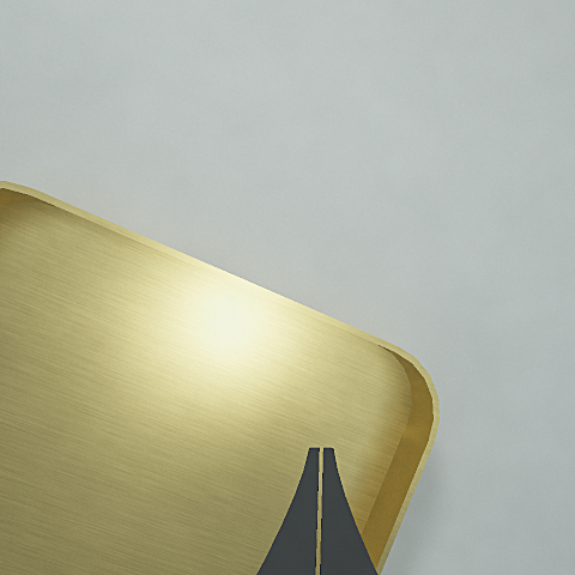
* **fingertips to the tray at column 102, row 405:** 11 centimeters
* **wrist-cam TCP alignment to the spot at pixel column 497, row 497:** 7 centimeters right, 10 centimeters down
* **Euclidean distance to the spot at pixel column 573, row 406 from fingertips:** 15 centimeters
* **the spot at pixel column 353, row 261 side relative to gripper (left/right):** right
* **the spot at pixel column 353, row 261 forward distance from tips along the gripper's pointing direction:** 10 centimeters
